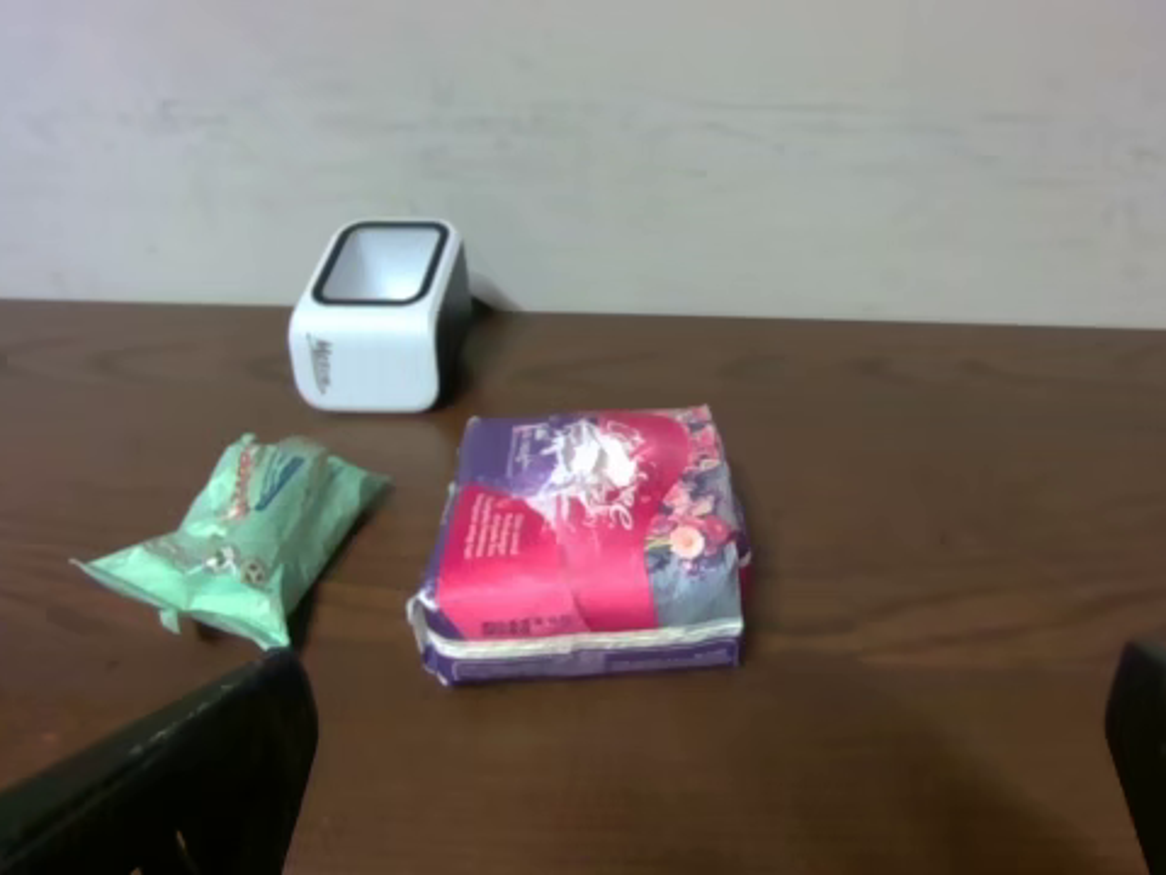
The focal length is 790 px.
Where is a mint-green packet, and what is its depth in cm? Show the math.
Location: (229, 569)
Opposite edges: (167, 627), (281, 440)
Size in pixels = √((281 − 167)² + (627 − 440)²) = 219 px
Physical size ≈ 9.2 cm
Depth = focal length × physical size ÷ size in pixels = 790 × 9.2 ÷ 219 = 33.2 cm
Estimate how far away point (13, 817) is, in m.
0.062
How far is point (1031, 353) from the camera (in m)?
0.564
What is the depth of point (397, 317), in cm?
45.4
